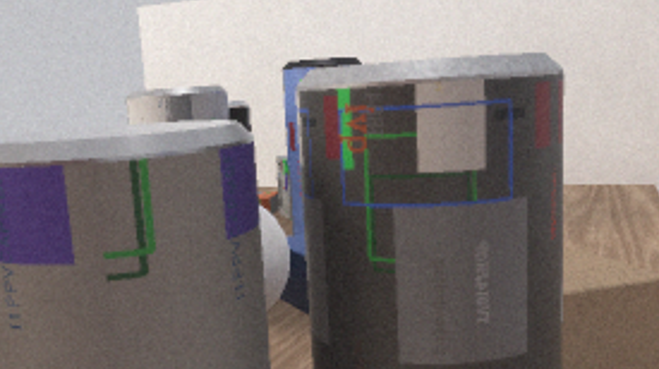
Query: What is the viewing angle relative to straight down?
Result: 82 degrees
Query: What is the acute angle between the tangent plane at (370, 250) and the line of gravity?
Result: 0 degrees
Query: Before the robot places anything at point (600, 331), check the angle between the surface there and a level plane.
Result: 90 degrees
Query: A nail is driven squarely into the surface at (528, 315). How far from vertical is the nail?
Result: 90 degrees
